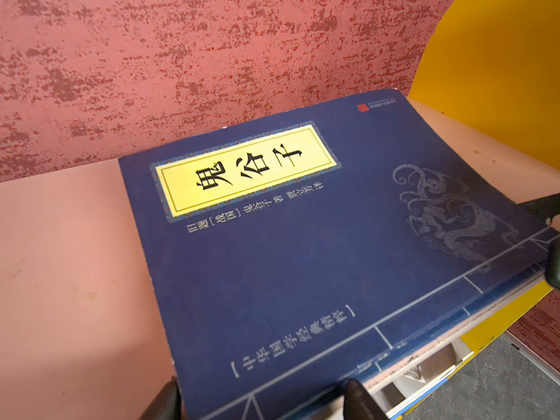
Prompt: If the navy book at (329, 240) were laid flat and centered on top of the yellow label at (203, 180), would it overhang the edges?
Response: yes

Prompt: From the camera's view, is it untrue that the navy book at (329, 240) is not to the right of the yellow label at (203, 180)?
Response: yes

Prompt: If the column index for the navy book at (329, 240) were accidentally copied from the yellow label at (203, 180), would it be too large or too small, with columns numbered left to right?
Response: too small

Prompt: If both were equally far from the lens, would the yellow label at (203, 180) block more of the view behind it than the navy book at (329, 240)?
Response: no

